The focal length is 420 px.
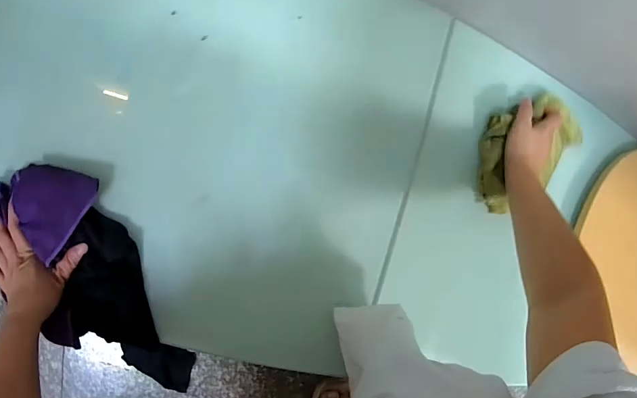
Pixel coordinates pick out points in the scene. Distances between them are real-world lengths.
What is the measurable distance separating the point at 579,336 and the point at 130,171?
1.540 ft

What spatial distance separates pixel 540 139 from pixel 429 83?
0.165m

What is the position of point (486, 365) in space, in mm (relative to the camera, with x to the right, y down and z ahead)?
(243, 249, 544)

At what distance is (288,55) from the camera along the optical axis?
17.99 inches

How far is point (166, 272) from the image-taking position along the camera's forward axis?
1.431 feet

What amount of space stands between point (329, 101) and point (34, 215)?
351 mm

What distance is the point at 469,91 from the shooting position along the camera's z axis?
20.44 inches

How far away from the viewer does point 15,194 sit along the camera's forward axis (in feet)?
1.167

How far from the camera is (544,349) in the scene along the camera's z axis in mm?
296

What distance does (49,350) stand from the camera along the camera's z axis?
47.4cm

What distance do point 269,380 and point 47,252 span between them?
35.7 centimetres

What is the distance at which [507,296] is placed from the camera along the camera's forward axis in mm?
532

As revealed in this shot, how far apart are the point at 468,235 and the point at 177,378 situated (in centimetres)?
44.3

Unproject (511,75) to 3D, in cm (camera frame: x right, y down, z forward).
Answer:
(27.5, -18.1, 53.5)

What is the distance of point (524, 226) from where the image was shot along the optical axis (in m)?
0.408

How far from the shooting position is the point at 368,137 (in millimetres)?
483

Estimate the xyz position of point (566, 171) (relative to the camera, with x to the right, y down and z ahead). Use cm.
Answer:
(38.5, -4.3, 56.6)
